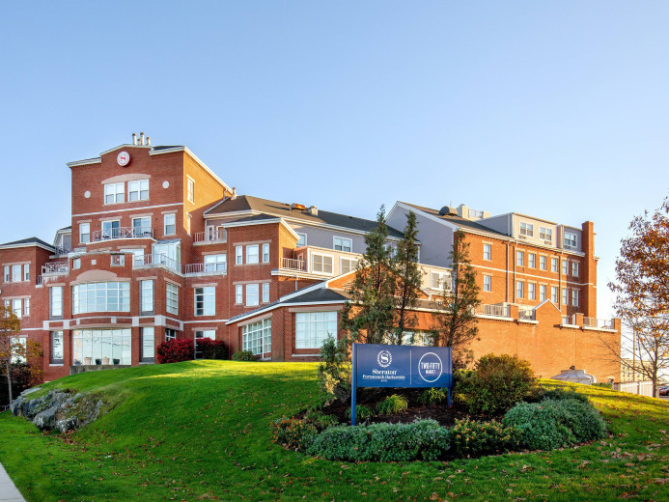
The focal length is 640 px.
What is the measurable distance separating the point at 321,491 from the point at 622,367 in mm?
49027

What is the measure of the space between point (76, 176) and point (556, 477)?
174 ft

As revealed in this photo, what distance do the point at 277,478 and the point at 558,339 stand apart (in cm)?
4097

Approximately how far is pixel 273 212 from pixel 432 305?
3175 centimetres

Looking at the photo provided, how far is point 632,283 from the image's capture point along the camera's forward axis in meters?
23.5

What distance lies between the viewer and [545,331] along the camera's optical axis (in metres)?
49.4

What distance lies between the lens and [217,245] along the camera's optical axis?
52743 millimetres

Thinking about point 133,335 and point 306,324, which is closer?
point 306,324

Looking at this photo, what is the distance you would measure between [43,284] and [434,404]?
144ft

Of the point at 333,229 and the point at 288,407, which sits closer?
the point at 288,407

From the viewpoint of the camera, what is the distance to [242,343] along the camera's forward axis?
1779 inches

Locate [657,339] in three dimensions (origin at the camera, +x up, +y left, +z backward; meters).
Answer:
(-3.50, -12.82, -25.35)

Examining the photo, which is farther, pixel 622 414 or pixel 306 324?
pixel 306 324

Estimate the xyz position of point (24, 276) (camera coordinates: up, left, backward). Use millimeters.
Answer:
(-2275, 27543, -56823)

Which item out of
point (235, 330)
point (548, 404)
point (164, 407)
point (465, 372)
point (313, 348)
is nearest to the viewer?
point (548, 404)

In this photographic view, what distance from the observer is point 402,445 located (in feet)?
47.9

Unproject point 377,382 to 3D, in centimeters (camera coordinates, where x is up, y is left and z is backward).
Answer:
(-352, -116, -1709)

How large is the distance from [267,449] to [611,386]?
24680 millimetres

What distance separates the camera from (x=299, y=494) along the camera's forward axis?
41.8 feet

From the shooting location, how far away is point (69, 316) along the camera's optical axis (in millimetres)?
48516

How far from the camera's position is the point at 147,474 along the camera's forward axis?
51.9ft

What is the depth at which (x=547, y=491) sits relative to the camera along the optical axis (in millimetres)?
11378

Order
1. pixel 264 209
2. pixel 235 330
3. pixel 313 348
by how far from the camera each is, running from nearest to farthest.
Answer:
pixel 313 348, pixel 235 330, pixel 264 209
